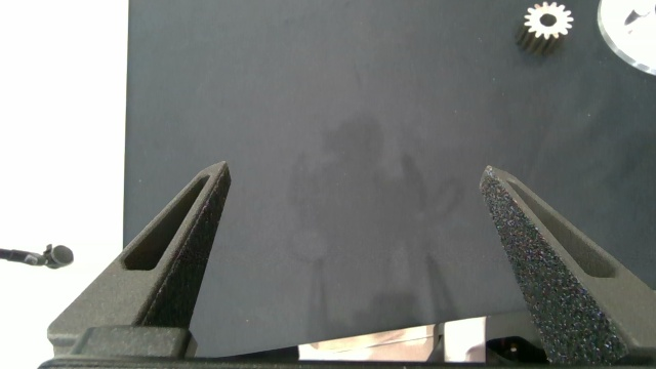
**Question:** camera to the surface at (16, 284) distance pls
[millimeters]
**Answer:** 362 millimeters.

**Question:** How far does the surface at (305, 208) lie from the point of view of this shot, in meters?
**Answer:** Around 0.332 meters.

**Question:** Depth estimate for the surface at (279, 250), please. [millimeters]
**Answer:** About 325 millimeters from the camera.

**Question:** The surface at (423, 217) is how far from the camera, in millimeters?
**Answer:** 312 millimeters, roughly.

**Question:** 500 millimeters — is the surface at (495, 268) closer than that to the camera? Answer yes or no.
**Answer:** Yes

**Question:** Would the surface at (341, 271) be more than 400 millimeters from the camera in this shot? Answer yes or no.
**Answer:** No

